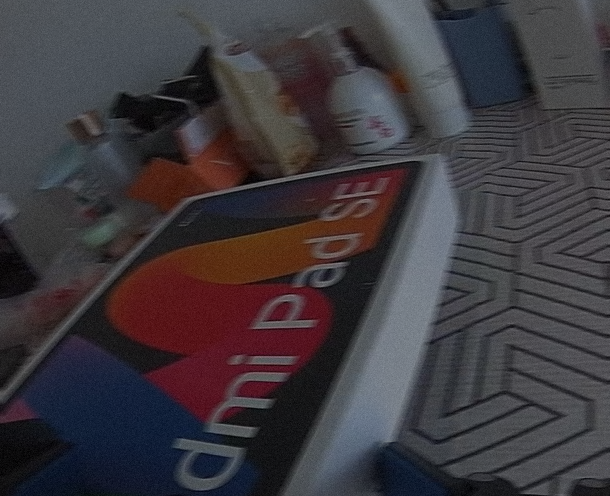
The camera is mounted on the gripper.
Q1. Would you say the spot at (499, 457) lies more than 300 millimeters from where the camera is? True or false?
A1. false

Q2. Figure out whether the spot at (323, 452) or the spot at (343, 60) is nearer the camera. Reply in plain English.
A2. The spot at (343, 60) and the spot at (323, 452) differ in depth, and the closer of them is the spot at (323, 452).

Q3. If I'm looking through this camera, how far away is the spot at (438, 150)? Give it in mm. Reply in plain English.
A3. Looking through the camera, the spot at (438, 150) is about 471 millimeters away.

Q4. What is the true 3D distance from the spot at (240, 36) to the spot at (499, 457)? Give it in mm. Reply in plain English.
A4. distance from the spot at (240, 36) to the spot at (499, 457) is roughly 603 millimeters

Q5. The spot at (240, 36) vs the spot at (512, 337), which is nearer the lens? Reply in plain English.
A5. In this photo, of the spot at (240, 36) and the spot at (512, 337), the one closer to the camera is the spot at (512, 337).

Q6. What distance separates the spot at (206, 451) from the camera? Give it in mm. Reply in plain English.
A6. The spot at (206, 451) appears at a camera distance of 120 millimeters.

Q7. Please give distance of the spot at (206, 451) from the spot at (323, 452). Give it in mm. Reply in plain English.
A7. The estimated distance from the spot at (323, 452) to the spot at (206, 451) is 32 millimeters.

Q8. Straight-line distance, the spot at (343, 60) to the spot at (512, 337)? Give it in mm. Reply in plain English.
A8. The straight-line distance between the spot at (343, 60) and the spot at (512, 337) is 357 millimeters.

